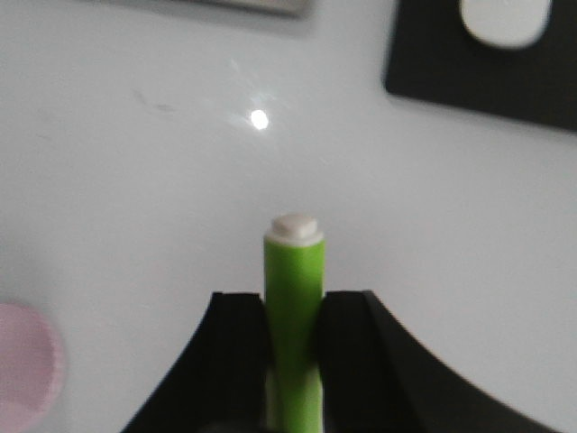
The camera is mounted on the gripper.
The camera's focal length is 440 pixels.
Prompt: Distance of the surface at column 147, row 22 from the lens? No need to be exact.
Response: 36 centimeters.

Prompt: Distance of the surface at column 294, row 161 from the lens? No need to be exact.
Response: 32 centimeters.

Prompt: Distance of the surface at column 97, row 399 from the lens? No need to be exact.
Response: 28 centimeters.

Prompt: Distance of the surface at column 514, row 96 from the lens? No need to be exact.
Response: 32 centimeters.

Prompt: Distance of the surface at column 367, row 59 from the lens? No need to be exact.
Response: 34 centimeters.

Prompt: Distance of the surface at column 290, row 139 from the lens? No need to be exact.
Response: 32 centimeters.

